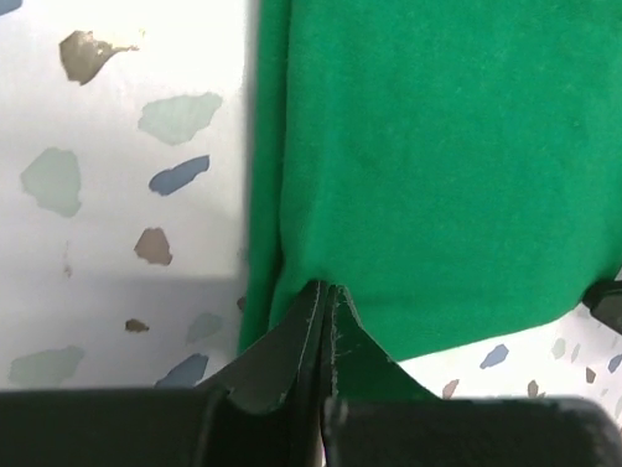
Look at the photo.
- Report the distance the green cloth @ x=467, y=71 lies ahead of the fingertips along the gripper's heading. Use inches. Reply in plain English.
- Looking down the gripper's axis, the fingertips are behind the green cloth @ x=467, y=71 by 2.3 inches.
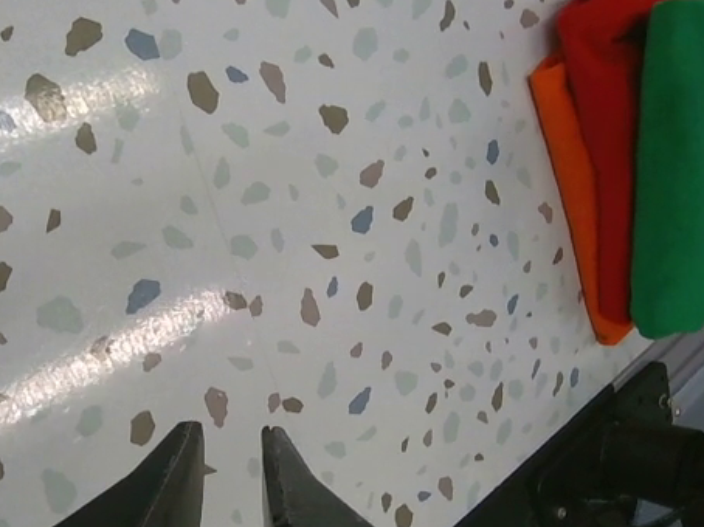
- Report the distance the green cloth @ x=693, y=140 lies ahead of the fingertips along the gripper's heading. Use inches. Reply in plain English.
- Looking down the gripper's axis, the fingertips are behind the green cloth @ x=693, y=140 by 9.8 inches.
